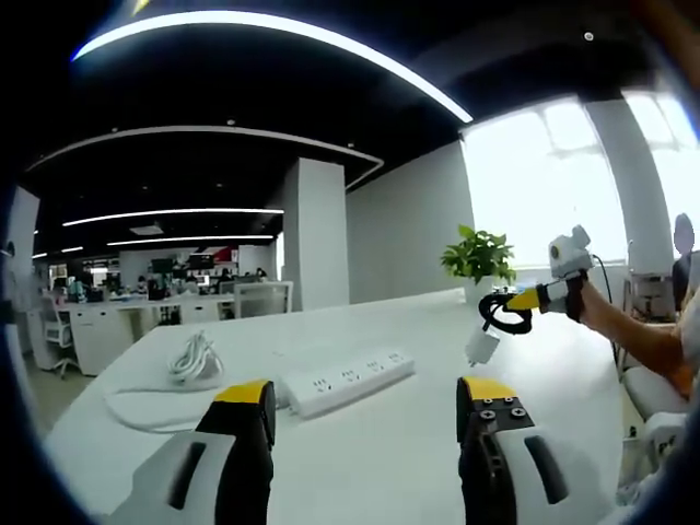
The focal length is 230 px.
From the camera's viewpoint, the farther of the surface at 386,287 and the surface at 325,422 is the surface at 386,287.
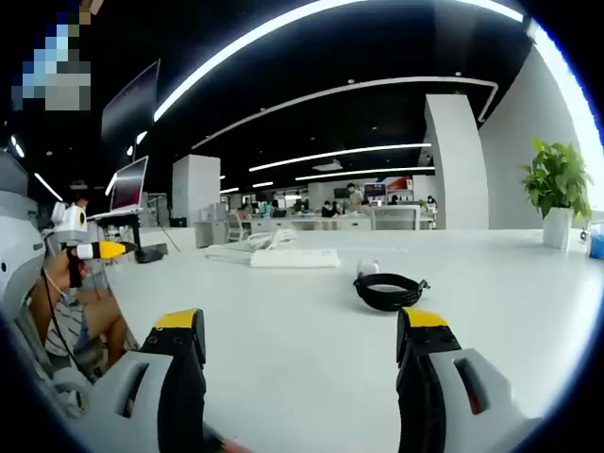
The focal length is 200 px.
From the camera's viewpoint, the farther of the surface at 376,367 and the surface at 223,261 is the surface at 223,261.
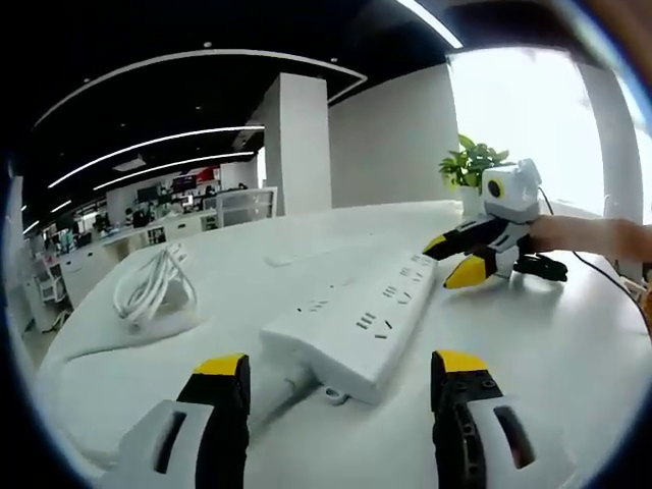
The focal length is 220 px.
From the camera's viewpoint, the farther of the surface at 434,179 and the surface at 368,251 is the surface at 434,179.
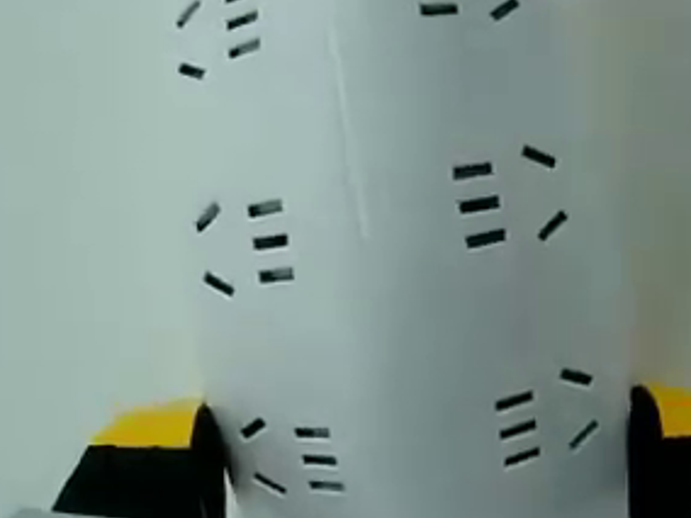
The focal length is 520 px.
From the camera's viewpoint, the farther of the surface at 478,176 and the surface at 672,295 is the surface at 672,295.
